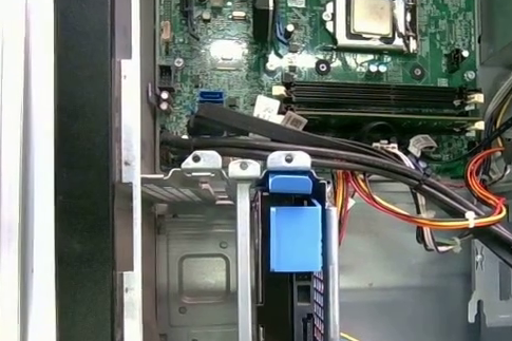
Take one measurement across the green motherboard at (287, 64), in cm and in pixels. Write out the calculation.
Physical size ≈ 24.5 cm
Edge pixels: (158, 64), (477, 64)
Apparent size = 477 − 158 = 319 px
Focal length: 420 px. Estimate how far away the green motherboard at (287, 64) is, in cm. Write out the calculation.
Distance = focal length × physical size / apparent size = 420 × 24.5 / 319 = 32.3 cm
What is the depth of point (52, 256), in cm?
14.0
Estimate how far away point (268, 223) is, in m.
0.169
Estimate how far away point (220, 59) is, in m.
0.302
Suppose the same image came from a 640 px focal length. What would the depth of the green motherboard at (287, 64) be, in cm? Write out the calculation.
Distance = focal length × physical size / apparent size = 640 × 24.5 / 319 = 49.2 cm
